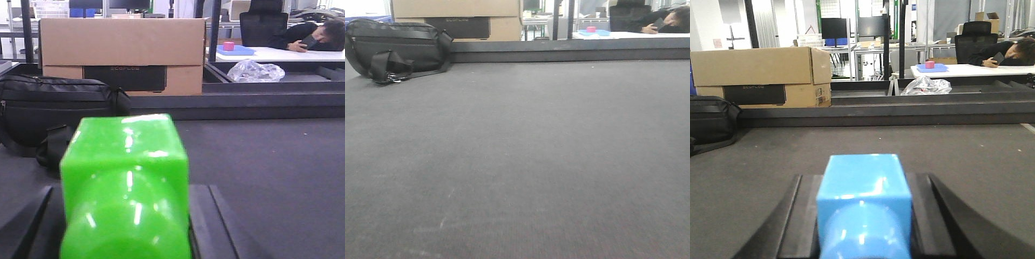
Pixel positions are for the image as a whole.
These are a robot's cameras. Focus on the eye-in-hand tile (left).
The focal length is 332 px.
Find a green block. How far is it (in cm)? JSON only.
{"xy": [124, 167], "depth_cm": 8.7}
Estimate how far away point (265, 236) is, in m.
0.51
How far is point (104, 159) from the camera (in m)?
0.09
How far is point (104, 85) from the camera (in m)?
0.83
